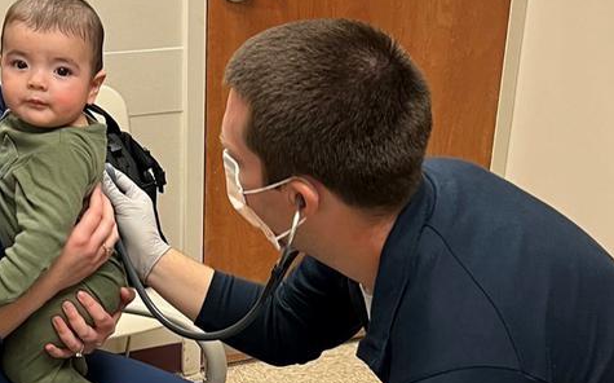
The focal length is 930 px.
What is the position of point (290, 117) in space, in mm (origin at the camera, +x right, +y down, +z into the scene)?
(-20, -87, 1079)

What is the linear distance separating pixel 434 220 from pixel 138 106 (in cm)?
126

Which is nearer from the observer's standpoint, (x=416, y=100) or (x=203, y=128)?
(x=416, y=100)

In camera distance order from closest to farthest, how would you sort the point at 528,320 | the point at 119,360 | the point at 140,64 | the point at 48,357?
the point at 528,320 < the point at 48,357 < the point at 119,360 < the point at 140,64

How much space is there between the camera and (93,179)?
1323 mm

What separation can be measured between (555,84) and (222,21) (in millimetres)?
1024

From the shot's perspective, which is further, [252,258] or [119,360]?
[252,258]

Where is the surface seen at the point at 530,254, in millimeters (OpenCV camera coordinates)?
(265, 74, 1117)

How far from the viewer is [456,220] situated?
3.70ft

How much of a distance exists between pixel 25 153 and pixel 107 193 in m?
0.18

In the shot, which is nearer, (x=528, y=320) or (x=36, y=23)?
(x=528, y=320)

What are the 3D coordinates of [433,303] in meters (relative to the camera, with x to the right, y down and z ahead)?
(0.14, 0.13, 1.07)

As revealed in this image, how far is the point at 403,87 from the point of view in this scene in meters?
1.10

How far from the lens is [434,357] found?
1039 millimetres

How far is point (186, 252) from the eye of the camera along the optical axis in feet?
8.03

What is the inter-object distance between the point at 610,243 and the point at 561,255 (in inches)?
62.2

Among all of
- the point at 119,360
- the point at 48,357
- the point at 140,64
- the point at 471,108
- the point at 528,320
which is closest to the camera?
the point at 528,320

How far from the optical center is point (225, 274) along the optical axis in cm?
152

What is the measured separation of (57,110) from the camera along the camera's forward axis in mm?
1284

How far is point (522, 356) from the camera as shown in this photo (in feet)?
3.43

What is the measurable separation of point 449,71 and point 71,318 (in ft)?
5.54

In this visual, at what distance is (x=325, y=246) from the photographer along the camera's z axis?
46.6 inches

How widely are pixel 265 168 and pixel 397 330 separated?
9.8 inches
